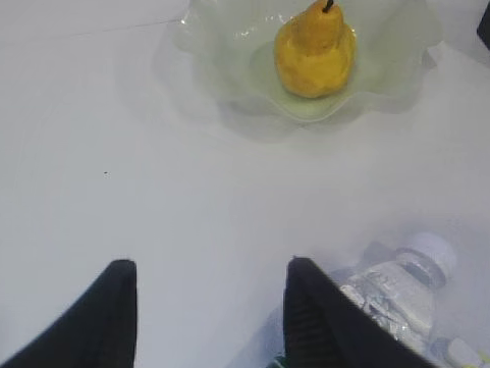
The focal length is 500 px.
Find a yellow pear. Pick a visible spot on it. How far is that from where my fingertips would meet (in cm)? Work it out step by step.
Where the fingertips would meet: pixel (210, 295), depth: about 12.0 cm
Yellow pear: pixel (316, 49), depth: about 39.8 cm
Ahead = object depth - fingertip depth = 39.8 - 12.0 = 27.8 cm
Right of the fingertips: about 8.9 cm
Down from the fingertips: about -12.2 cm
Straight-line distance = sqrt(ahead^2 + right^2 + down^2) = sqrt(27.8^2 + 8.9^2 + (-12.2)^2) = 31.6 cm
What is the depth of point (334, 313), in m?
0.091
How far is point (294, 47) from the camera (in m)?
0.410
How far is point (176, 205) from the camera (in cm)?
38.8
